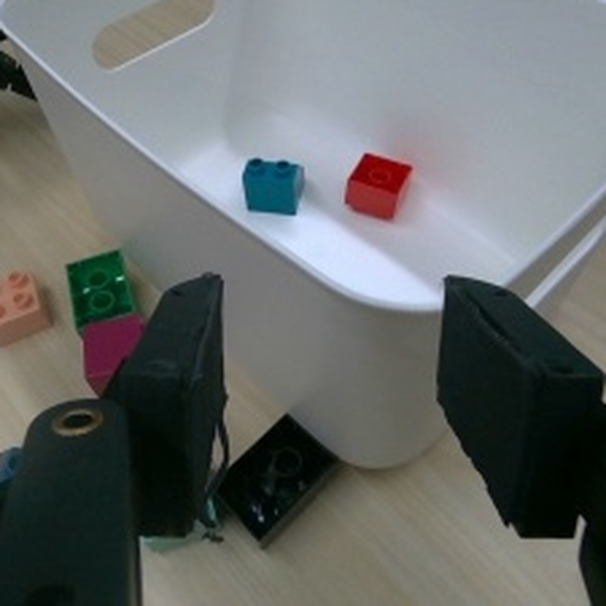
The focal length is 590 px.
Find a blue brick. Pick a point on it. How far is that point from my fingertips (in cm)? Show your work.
Where the fingertips would meet: pixel (328, 316), depth ≈ 11.2 cm
Blue brick: pixel (273, 179), depth ≈ 34.7 cm
Ahead = object depth - fingertip depth = 34.7 - 11.2 = 23.5 cm
Right of the fingertips ≈ -1.4 cm
Down from the fingertips ≈ -6.8 cm
Distance = √(ahead² + right² + down²) = √(23.5² + (-1.4)² + (-6.8)²) = 24.5 cm
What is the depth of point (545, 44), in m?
0.26
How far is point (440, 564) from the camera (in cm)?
24.7
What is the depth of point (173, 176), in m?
0.18
